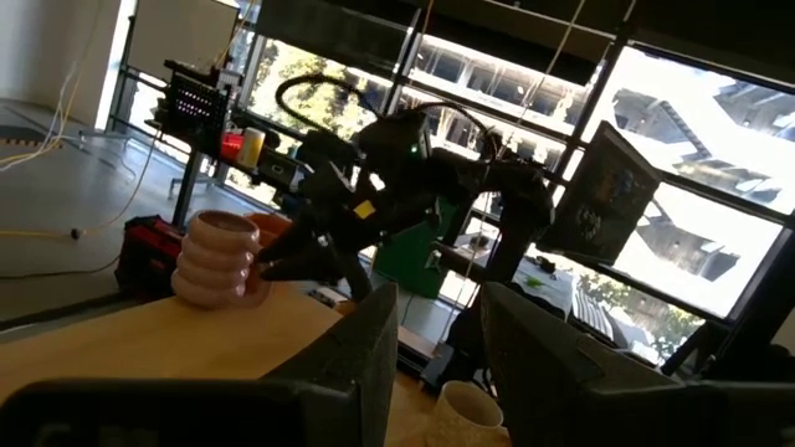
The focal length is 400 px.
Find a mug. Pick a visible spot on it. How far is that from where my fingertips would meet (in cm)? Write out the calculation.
Where the fingertips would meet: pixel (438, 298), depth ≈ 11.0 cm
Mug: pixel (216, 281), depth ≈ 50.0 cm
Forward = object depth - fingertip depth = 50.0 - 11.0 = 39.0 cm
Right of the fingertips ≈ -24.0 cm
Down from the fingertips ≈ 4.7 cm
Total distance = √(forward² + right² + down²) = √(39.0² + (-24.0)² + 4.7²) = 46.0 cm
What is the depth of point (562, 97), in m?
3.36
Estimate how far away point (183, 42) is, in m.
4.14
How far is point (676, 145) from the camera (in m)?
3.18
